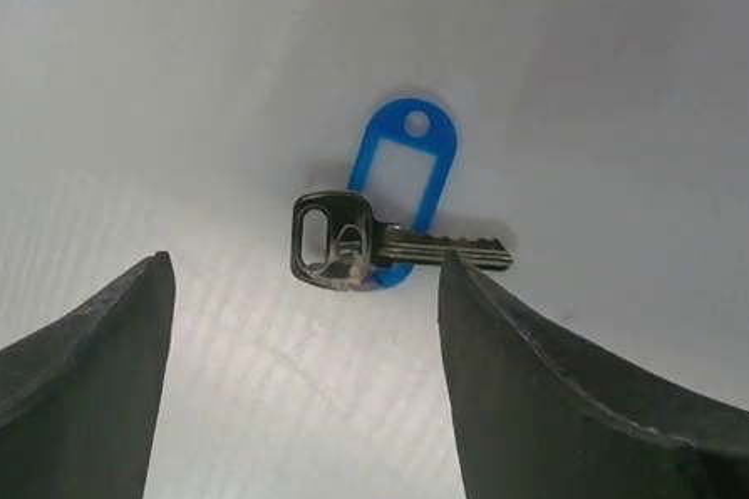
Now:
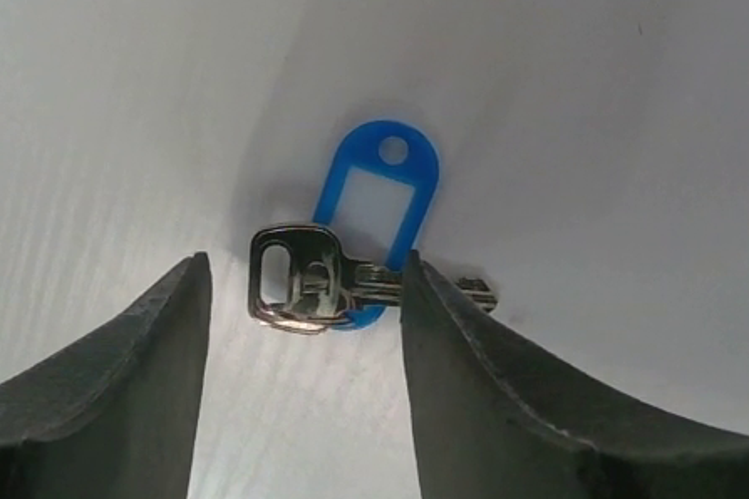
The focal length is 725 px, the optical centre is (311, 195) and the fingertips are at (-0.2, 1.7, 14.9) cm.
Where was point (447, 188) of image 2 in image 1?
[466, 155]
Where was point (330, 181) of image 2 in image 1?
[362, 151]
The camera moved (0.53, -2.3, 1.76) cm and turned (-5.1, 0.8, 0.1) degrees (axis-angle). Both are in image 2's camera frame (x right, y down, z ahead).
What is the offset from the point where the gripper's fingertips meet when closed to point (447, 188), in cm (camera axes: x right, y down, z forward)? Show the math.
Same point in image 1: (466, 155)
Lens distortion: small
With the camera's turn undone = (466, 155) rotated by (5.1, -0.8, -0.1) degrees = (457, 90)
Shift in y = 90 - 188 = -98 px
Pixels from centre = 90 - 195 = -105 px
Depth = (focal length * move down - pixels from centre * move ahead) / shift = (725 * (-2.3) - (-105) * 1.76) / (-98) = (-1667.5 - (-184.8)) / (-98) = -1482.7 / (-98) = 15.1 cm
Right of the camera = (x - centre x) * depth / focal length = (447 - 311) * 15.1 / 725 = 2.8 cm
Down from the camera = (y - centre y) * depth / focal length = (188 - 195) * 15.1 / 725 = -0.1 cm
From the fingertips = (right, down, depth) - fingertips = (2.8, -0.1, 15.1) - (-0.2, 1.7, 14.9) = (3.0, -1.8, 0.2) cm
Would the fingertips close on that exact spot? no
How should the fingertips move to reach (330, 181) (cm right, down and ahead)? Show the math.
Same point in image 1: (362, 151)
Lens distortion: small
With the camera's turn undone = (362, 151) rotated by (5.1, -0.8, -0.1) degrees = (352, 86)
Shift in y = 86 - 181 = -95 px
Pixels from centre = 86 - 195 = -109 px
Depth = (focal length * move down - pixels from centre * move ahead) / shift = (725 * (-2.3) - (-109) * 1.76) / (-95) = (-1667.5 - (-191.84)) / (-95) = -1475.66 / (-95) = 15.5 cm
Right of the camera = (x - centre x) * depth / focal length = (330 - 311) * 15.5 / 725 = 0.4 cm
Down from the camera = (y - centre y) * depth / focal length = (181 - 195) * 15.5 / 725 = -0.3 cm
From the fingertips = (right, down, depth) - fingertips = (0.4, -0.3, 15.5) - (-0.2, 1.7, 14.9) = (0.6, -2.0, 0.6) cm
Would the fingertips close on that exact spot? no
